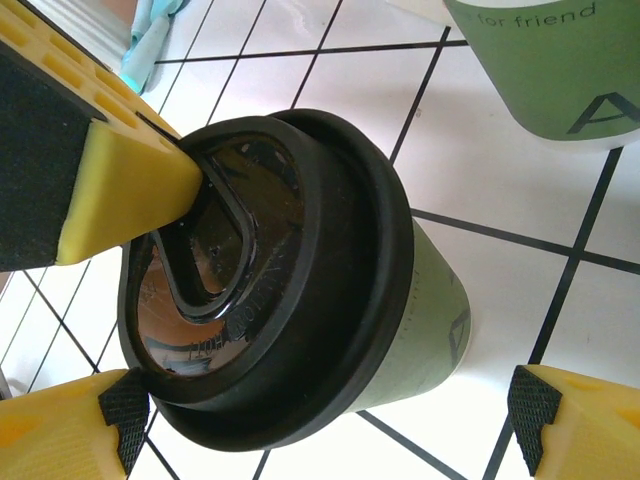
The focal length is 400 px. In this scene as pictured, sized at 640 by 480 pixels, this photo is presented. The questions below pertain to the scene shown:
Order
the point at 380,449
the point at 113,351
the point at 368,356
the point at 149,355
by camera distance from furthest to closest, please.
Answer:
the point at 113,351 → the point at 380,449 → the point at 149,355 → the point at 368,356

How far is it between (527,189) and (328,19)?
0.21 meters

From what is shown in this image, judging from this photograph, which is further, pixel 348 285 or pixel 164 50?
pixel 164 50

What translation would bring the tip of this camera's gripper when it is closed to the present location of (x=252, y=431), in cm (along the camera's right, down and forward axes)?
(-1.6, 0.3, -1.4)

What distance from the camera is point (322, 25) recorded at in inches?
11.63

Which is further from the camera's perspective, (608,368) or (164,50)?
(164,50)

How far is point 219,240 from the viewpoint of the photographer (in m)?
0.10

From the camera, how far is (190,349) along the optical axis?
3.47 inches

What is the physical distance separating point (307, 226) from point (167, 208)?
47mm

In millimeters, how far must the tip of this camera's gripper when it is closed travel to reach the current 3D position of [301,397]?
19

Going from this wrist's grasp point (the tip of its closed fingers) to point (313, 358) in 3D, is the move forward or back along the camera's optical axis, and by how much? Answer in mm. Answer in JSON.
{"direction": "back", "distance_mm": 19}

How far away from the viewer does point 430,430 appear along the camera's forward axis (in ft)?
0.55

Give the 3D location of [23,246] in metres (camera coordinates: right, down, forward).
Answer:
(-0.061, 0.000, 0.081)

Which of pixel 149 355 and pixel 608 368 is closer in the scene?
pixel 149 355

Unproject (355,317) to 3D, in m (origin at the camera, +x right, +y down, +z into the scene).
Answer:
(0.007, 0.014, 0.075)

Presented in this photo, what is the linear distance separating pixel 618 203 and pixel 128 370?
17.6 centimetres

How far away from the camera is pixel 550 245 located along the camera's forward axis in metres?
0.16

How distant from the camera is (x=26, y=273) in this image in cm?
49.8

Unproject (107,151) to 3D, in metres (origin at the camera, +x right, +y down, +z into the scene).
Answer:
(-0.042, -0.019, 0.079)

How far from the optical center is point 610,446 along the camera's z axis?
0.203ft

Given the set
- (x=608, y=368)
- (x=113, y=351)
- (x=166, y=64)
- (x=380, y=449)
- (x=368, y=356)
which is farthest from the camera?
(x=166, y=64)

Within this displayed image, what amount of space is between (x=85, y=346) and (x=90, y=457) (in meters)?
0.34

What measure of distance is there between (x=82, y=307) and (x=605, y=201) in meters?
0.42

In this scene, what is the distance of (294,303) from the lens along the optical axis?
6.9 cm

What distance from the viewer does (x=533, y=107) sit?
14.3cm

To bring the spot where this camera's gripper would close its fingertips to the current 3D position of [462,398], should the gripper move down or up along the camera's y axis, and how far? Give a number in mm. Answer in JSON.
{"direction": "down", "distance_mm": 30}

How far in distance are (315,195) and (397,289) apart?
0.02 metres
